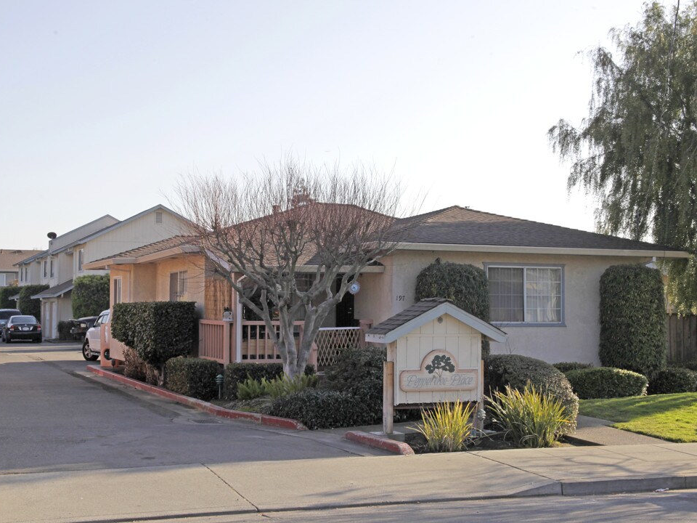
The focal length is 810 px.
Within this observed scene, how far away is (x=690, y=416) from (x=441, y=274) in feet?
18.6

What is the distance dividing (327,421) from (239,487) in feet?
14.3

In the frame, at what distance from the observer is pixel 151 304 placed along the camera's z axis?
18546 millimetres

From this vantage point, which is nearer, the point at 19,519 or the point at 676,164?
the point at 19,519

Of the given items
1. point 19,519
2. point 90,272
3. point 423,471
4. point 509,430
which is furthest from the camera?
point 90,272

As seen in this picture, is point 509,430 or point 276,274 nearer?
point 509,430

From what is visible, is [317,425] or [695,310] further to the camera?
[695,310]

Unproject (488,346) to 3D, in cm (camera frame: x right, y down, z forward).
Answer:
(301, 184, 1748)

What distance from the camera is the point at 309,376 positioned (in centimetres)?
1531

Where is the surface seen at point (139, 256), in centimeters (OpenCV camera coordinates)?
(-573, -15, 2217)

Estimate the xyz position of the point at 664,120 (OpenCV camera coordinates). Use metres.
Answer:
(8.04, -3.57, 20.67)

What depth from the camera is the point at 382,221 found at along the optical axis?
15.7 metres

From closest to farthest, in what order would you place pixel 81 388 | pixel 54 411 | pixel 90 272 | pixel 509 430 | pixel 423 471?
pixel 423 471, pixel 509 430, pixel 54 411, pixel 81 388, pixel 90 272

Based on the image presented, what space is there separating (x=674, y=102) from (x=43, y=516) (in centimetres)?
1839

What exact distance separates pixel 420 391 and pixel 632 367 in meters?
8.71

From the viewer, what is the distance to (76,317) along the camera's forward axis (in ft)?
139

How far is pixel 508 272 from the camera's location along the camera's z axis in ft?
61.4

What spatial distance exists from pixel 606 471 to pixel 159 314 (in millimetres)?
11511

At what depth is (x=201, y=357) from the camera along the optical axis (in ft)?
61.0

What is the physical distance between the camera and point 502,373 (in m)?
13.8

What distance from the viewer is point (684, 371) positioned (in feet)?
60.8

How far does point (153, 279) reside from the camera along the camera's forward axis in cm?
2331

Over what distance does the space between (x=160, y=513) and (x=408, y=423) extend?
20.4 ft
